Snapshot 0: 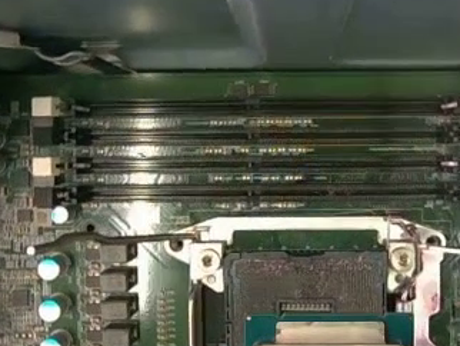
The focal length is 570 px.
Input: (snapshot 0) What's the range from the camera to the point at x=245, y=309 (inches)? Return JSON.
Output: {"result_in": 8.2}
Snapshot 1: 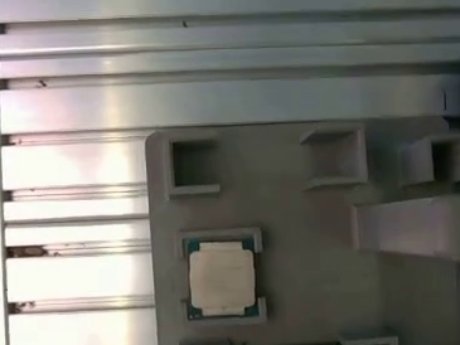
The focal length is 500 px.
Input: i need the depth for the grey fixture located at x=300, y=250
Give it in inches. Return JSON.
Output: {"result_in": 13.6}
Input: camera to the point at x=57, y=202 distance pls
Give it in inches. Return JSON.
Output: {"result_in": 13.5}
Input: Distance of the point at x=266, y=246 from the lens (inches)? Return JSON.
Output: {"result_in": 13.6}
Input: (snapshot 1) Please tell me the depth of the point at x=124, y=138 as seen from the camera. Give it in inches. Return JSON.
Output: {"result_in": 13.8}
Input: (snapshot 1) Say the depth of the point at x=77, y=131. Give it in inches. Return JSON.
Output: {"result_in": 13.7}
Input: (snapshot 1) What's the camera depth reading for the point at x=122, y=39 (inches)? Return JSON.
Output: {"result_in": 14.1}
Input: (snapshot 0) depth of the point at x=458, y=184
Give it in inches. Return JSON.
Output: {"result_in": 7.7}
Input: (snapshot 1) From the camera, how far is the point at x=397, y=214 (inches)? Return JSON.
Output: {"result_in": 11.0}
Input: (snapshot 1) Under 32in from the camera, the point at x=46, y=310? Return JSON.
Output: {"result": true}
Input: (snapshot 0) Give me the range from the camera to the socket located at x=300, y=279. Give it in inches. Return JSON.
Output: {"result_in": 8.1}
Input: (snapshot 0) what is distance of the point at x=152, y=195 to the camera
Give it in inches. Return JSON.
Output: {"result_in": 8.4}
